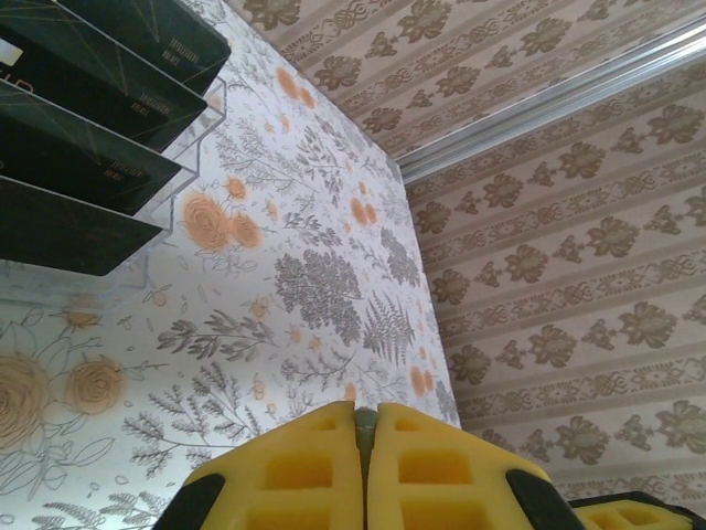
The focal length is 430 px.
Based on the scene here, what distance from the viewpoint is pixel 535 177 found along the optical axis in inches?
29.29

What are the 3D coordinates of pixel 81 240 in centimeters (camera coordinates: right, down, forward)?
(-13.0, -1.2, 20.1)

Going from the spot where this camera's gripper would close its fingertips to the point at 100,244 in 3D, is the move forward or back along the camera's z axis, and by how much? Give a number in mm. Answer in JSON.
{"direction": "forward", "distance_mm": 116}

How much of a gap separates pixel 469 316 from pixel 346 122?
385mm

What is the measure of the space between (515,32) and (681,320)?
18.41 inches

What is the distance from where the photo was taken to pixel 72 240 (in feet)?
0.654

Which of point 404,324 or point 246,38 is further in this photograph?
point 404,324

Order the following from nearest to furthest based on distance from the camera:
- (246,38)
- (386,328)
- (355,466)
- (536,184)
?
1. (355,466)
2. (246,38)
3. (386,328)
4. (536,184)

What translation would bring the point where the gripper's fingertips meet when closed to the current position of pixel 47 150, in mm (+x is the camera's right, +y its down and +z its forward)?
(-129, -82, 81)

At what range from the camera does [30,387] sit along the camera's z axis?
192 mm

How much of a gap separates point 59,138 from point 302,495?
7.12 inches

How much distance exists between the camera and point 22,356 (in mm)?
194

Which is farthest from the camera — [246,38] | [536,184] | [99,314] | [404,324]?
[536,184]

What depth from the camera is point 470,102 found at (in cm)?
73.1

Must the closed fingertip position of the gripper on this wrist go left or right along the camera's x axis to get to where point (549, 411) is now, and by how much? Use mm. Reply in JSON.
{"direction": "right", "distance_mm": 294}

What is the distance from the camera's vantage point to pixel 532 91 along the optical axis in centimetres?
73.2

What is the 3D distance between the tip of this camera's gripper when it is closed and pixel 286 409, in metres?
0.260

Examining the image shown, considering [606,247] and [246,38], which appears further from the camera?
[606,247]

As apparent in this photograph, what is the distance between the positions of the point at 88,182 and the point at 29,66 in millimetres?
50

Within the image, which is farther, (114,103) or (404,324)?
(404,324)

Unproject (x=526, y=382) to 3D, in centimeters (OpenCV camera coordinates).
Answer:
(27.0, 18.5, 67.9)

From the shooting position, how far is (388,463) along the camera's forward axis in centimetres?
6.6

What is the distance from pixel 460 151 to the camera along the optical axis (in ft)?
2.646

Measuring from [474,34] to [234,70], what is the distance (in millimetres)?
359

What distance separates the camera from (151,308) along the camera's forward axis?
259 mm

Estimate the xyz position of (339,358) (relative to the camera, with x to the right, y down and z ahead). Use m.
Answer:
(-0.017, 0.091, 0.424)

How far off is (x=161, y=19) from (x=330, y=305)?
0.300 meters
